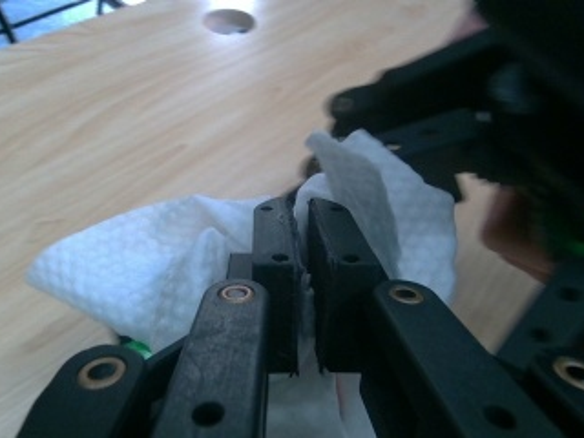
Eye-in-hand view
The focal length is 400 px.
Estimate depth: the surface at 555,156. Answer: about 0.094 m
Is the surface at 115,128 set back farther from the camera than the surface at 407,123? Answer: yep
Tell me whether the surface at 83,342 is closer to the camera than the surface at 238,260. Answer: nope
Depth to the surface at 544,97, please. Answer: about 0.096 m
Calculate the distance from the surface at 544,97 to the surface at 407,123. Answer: about 0.038 m
